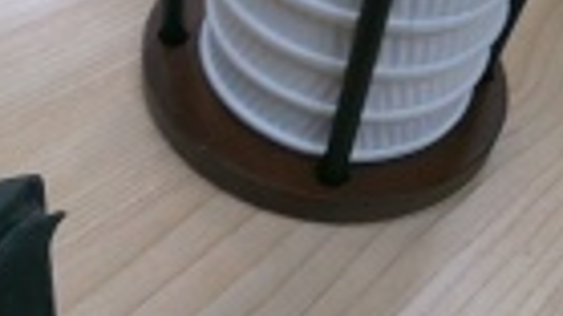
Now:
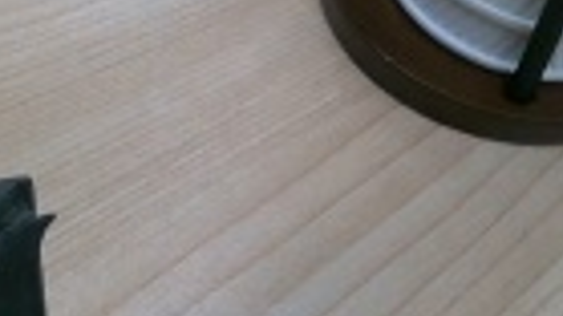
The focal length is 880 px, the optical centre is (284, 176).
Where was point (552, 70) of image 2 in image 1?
[361, 152]
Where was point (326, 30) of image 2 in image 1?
[147, 121]
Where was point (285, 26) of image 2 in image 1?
[107, 119]
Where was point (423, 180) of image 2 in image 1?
[241, 267]
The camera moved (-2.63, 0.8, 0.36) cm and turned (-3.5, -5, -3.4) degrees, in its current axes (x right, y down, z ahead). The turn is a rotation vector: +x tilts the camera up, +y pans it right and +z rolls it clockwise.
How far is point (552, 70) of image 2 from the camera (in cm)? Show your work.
Same point in image 1: (361, 152)
Lens distortion: small
With the camera's turn undone = (361, 152) rotated by (3.5, 5, 3.4) degrees = (442, 104)
Parallax in x = 442 - 552 = -110 px
Pixels from centre = 442 - 284 = 158 px
Depth = (focal length · move right - pixels from centre · move ahead) / parallax = (880 · (-2.63) - 158 · 0.36) / (-110) = (-2314.4 - 56.88) / (-110) = -2371.28 / (-110) = 21.6 cm
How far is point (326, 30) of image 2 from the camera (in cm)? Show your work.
Same point in image 1: (147, 121)
Lens distortion: small
With the camera's turn undone = (147, 121) rotated by (3.5, 5, 3.4) degrees = (229, 62)
Parallax in x = 229 - 326 = -97 px
Pixels from centre = 229 - 284 = -55 px
Depth = (focal length · move right - pixels from centre · move ahead) / parallax = (880 · (-2.63) - (-55) · 0.36) / (-97) = (-2314.4 - (-19.8)) / (-97) = -2294.6 / (-97) = 23.7 cm
